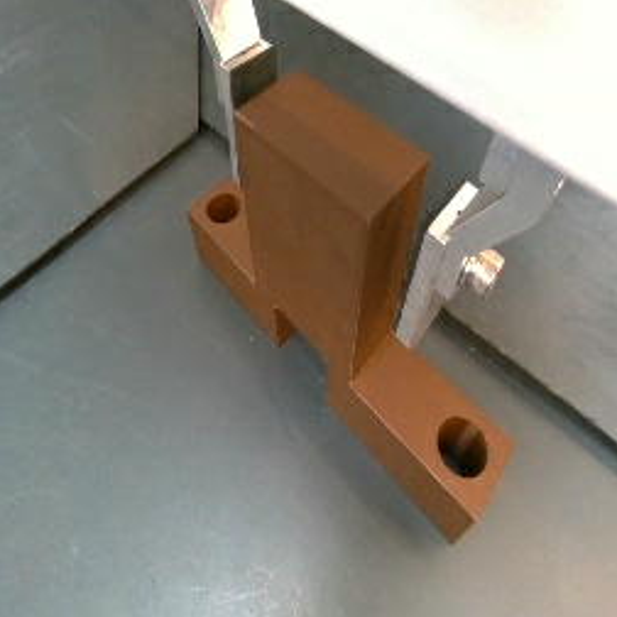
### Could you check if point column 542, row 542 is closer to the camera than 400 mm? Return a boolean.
true

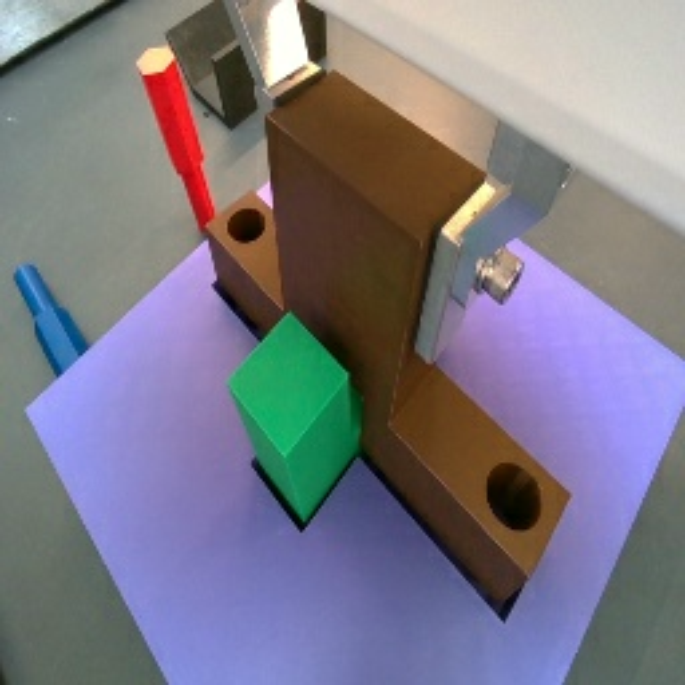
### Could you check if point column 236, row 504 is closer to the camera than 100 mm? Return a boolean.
false

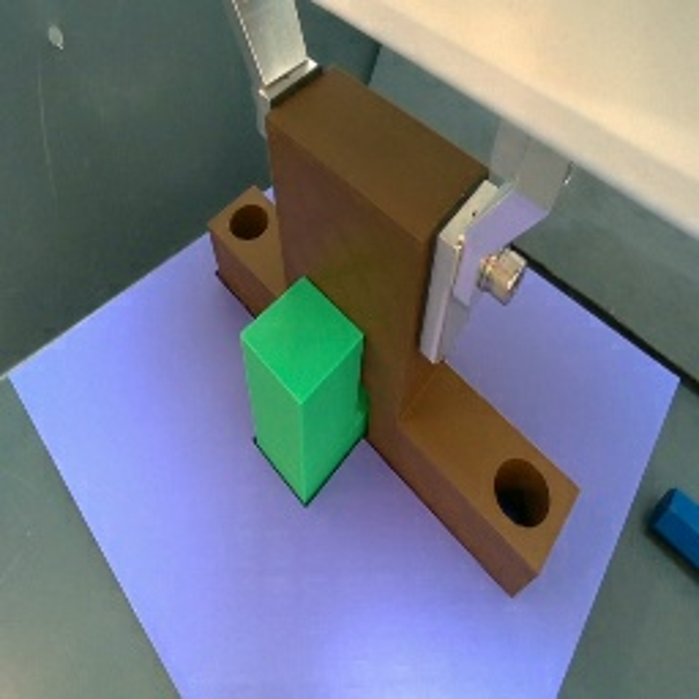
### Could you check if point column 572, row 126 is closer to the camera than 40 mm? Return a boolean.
false

